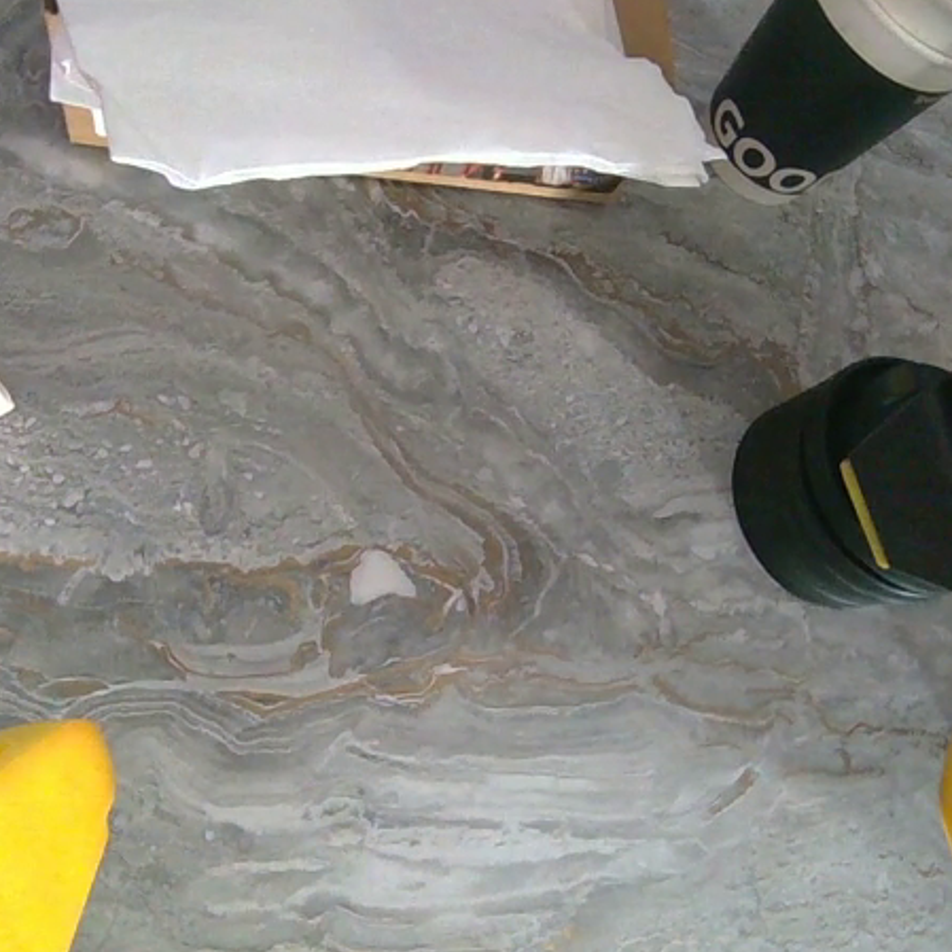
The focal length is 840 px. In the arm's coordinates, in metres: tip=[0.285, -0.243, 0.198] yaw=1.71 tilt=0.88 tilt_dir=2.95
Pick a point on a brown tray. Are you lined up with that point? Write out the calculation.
Brown tray: at (639, 1)
Going straight down, the gripper lands at: (303, 776)
Gap right in the picture ≈ 0.099 m
Gap up in the picture ≈ 0.294 m
Picture right, in the arm's axes = (cos(yaw), sin(yaw)) = (cos(1.71), sin(1.71)) = (-0.139, 0.990)
Picture up, in the arm's axes = (-sin(yaw), cos(yaw)) = (-0.990, -0.139)
Move = gap right × picture right + gap up × picture up = 0.099 × (-0.139, 0.990) + 0.294 × (-0.990, -0.139) = (-0.305, 0.057) m
Goal = tip + move = (0.285, -0.243) + (-0.305, 0.057) = (-0.020, -0.186) m
Length of the move = √((-0.305)² + 0.057²) = 0.310 m
Lined up (within 0.02 m)? 0.310 ≥ 0.02, so no
